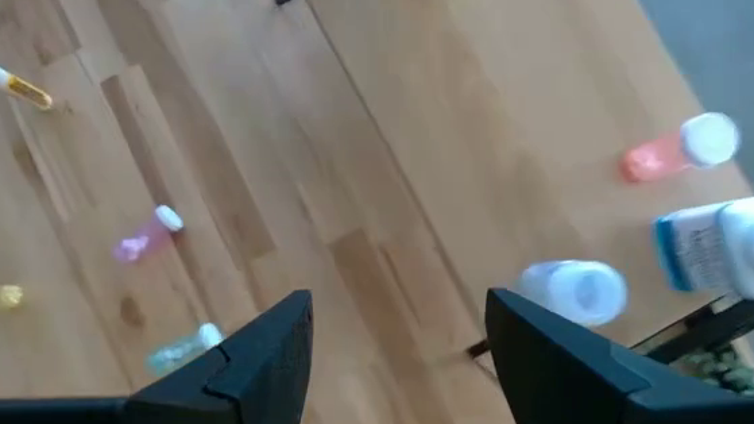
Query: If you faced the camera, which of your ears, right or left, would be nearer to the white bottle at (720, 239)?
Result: left
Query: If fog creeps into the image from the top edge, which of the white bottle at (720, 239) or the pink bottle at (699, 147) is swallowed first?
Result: the pink bottle
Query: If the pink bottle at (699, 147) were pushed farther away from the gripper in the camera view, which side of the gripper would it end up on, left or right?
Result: right
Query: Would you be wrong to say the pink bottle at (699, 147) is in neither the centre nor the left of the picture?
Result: no
